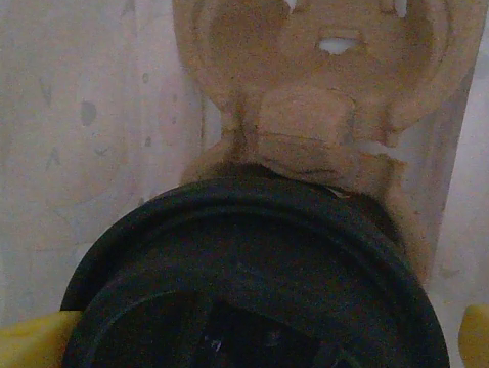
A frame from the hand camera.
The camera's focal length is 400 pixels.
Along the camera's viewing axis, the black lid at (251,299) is 6.8 cm out.
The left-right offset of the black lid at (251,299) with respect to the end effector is 0.5 cm to the left.
